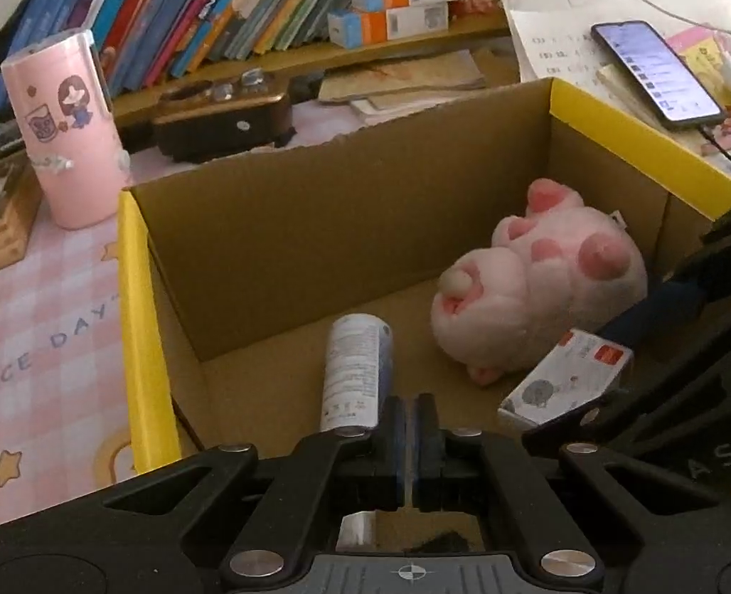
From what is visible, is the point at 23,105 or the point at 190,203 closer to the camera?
the point at 190,203

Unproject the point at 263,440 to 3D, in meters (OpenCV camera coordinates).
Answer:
(-0.052, 0.072, 0.257)

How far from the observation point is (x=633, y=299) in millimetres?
216

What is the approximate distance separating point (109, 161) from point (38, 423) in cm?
24.0

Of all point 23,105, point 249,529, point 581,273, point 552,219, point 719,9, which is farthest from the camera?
point 719,9

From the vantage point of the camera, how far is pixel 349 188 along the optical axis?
0.261 m

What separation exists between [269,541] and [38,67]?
1.372ft

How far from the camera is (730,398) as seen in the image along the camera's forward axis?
0.273 feet

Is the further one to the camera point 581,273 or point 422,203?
point 422,203

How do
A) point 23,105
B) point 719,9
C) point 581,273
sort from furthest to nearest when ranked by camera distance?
point 719,9, point 23,105, point 581,273

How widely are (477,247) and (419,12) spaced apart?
16.57 inches

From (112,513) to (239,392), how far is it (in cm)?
21.3

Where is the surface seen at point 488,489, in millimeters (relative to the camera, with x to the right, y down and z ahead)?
(20, 32, 83)

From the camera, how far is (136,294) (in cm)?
17.3

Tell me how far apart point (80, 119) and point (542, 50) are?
0.437m

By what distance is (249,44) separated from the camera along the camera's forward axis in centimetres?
59.3

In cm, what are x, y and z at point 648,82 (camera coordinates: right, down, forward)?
(26.7, -20.4, 42.5)

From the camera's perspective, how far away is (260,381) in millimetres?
283

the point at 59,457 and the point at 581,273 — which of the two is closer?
the point at 581,273

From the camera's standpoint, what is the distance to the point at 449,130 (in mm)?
262

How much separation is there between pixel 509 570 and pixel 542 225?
20.5cm

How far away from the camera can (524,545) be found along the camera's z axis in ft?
0.204

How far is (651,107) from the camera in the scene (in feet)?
1.380
